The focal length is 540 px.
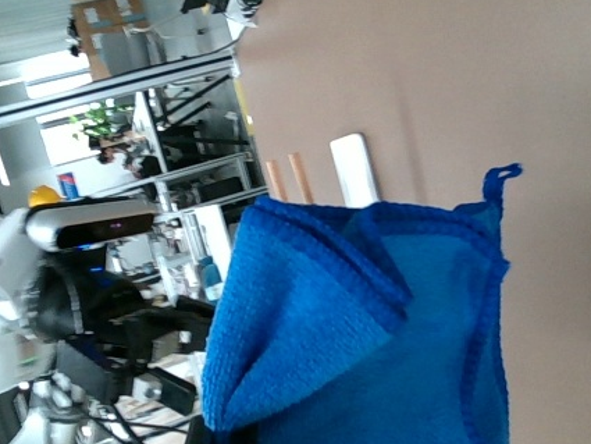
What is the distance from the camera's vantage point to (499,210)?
21.3 centimetres

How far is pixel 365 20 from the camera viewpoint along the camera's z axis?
2.482 feet

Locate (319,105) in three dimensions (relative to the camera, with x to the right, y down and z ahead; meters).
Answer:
(0.041, -0.210, 0.988)

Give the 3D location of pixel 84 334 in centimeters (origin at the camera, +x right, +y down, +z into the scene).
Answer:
(-15.5, 8.2, 37.9)

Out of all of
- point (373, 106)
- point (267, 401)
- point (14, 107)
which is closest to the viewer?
point (267, 401)

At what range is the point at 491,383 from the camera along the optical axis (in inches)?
6.92

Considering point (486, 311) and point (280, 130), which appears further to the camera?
point (280, 130)

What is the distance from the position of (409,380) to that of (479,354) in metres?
0.03

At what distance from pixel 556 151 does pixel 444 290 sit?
0.39 meters

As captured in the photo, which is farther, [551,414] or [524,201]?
[551,414]

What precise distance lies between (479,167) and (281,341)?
0.52 metres

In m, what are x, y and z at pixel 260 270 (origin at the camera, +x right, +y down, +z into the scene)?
(-0.010, 0.014, 0.150)

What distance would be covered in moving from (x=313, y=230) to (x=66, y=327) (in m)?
0.29

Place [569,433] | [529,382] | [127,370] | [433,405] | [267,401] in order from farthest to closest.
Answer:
[529,382] > [569,433] > [127,370] > [433,405] > [267,401]

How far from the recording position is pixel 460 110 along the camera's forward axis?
0.62 m

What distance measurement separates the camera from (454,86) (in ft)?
2.03

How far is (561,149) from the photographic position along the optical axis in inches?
19.75

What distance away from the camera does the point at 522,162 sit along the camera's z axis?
552 millimetres

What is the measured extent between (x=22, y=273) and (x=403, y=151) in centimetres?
53.0

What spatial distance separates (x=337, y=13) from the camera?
822 mm

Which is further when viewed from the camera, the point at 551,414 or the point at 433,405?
the point at 551,414

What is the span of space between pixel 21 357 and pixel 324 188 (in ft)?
2.43

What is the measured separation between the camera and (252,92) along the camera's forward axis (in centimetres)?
135.0
